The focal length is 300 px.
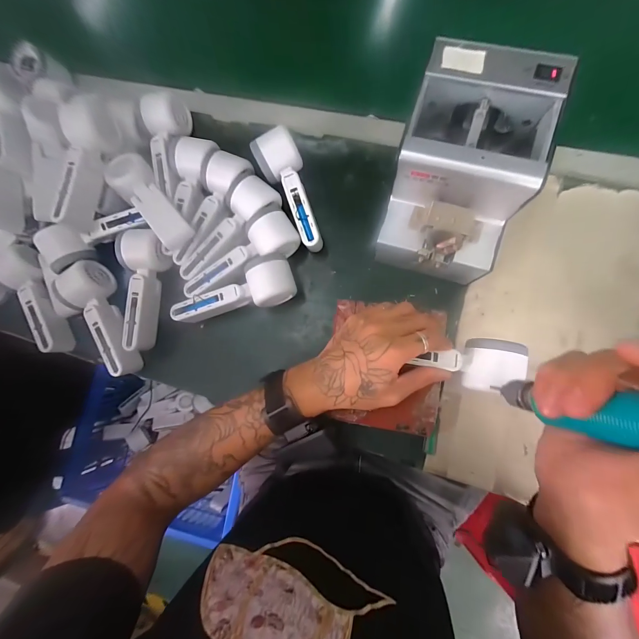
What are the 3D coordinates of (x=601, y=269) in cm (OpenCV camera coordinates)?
(34.6, -6.1, 37.2)

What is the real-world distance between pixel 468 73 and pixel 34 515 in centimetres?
114.4

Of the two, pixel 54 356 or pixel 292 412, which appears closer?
pixel 292 412

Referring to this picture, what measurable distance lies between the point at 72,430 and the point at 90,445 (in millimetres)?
82

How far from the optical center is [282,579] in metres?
0.258

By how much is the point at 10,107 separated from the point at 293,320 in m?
0.482

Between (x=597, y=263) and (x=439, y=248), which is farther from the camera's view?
(x=597, y=263)

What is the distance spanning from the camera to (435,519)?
47.8 centimetres

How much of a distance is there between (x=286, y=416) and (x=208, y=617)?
15.4 cm

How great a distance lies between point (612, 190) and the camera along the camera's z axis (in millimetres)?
365

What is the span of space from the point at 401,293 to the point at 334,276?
0.092 meters

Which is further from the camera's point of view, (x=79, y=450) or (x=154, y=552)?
(x=79, y=450)

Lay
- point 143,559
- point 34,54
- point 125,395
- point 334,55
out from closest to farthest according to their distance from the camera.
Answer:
point 143,559
point 34,54
point 125,395
point 334,55

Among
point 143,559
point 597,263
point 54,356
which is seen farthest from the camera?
point 54,356

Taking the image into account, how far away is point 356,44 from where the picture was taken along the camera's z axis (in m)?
1.243

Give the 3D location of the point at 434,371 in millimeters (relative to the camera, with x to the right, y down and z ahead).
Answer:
(116, 52, 306)

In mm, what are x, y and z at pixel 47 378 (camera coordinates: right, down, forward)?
(-533, 115, 592)

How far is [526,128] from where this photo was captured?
0.969 feet

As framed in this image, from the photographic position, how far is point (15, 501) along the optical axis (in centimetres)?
65.4

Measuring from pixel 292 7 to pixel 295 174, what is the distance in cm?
120.1

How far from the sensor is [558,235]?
38.1 cm

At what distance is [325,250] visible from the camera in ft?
1.373

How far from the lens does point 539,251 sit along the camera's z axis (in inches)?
15.13
